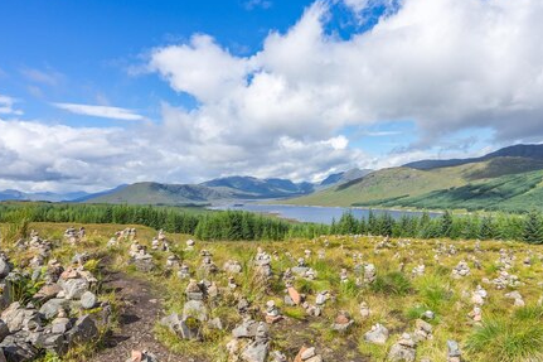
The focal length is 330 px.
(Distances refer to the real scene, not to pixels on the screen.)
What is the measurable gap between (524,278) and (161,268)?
17566mm

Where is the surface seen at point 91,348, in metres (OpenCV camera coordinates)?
(-4.24, 4.10, 8.58)

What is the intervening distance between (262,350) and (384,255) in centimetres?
1669

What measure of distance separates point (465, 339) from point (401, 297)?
4.54 metres

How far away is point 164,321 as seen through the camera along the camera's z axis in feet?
31.8

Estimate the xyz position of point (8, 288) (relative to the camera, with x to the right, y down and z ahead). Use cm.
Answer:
(-757, 321, 1086)

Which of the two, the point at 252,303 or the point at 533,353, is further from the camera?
the point at 252,303

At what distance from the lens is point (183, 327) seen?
936 centimetres

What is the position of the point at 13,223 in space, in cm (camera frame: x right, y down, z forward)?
(-1465, 261, 2148)

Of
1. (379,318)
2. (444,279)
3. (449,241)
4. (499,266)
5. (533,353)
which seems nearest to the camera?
(533,353)

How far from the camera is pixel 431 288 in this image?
40.5 ft

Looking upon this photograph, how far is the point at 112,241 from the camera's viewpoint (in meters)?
19.7

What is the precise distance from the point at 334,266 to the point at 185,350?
35.6 ft

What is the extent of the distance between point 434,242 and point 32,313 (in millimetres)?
33615

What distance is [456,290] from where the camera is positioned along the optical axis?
40.7ft

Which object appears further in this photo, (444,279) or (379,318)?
(444,279)

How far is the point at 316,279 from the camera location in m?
15.0

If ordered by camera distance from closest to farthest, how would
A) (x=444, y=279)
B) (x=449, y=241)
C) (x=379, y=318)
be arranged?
(x=379, y=318)
(x=444, y=279)
(x=449, y=241)

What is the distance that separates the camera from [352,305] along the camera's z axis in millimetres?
11655

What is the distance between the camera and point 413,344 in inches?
328

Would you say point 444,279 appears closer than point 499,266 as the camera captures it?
Yes

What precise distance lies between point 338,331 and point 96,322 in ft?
22.3

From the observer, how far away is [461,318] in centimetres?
990
